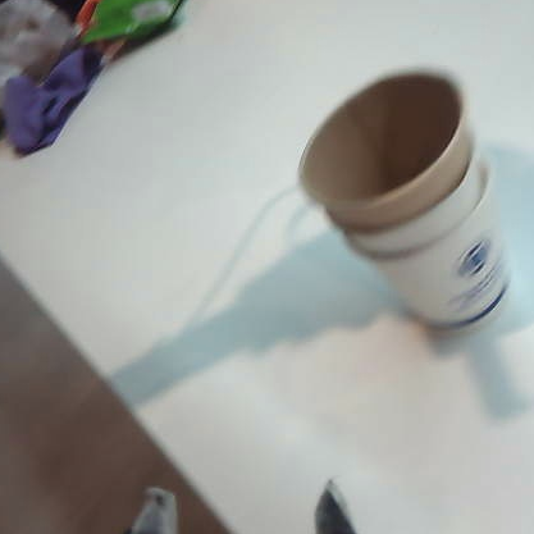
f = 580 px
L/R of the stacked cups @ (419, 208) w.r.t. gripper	right
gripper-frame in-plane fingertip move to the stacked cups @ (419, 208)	right 5.3 cm, down 2.1 cm
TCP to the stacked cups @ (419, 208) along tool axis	15.4 cm
